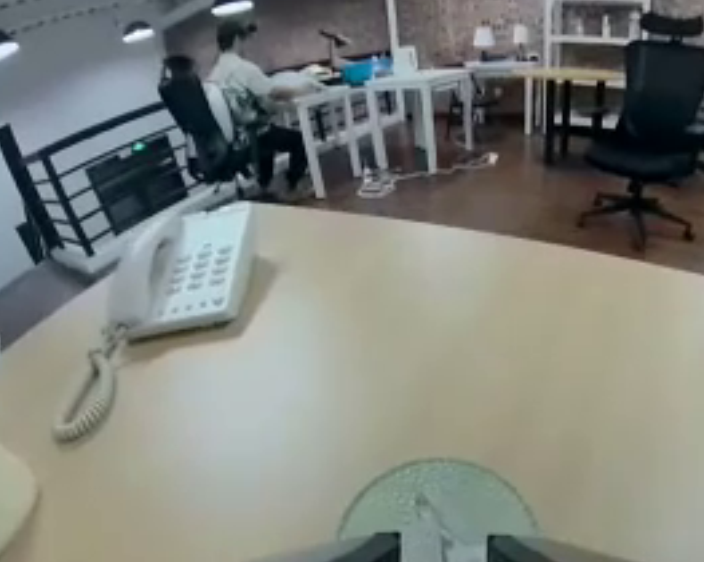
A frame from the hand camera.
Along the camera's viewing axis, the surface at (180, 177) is fourteen feet out.
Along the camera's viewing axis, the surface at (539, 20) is twelve feet out.
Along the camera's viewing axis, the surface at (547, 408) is one foot out.
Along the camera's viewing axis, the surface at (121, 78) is seventeen feet out.
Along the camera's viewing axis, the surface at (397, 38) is sixteen feet out.
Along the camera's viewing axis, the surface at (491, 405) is one foot out.
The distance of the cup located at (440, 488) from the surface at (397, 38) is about eighteen feet.
